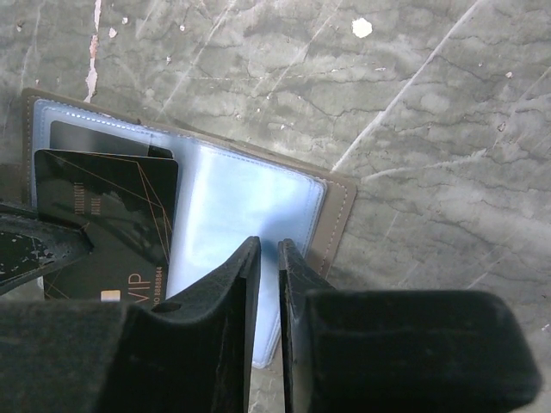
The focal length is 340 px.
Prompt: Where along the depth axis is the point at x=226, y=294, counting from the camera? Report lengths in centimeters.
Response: 8 centimeters

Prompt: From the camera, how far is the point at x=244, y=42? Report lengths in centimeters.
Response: 14 centimeters

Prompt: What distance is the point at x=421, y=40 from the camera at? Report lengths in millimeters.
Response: 124 millimeters

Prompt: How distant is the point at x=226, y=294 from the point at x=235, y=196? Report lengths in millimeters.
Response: 76 millimeters

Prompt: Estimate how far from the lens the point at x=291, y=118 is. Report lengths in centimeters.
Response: 14 centimeters

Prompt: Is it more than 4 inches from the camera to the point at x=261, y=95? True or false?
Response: true

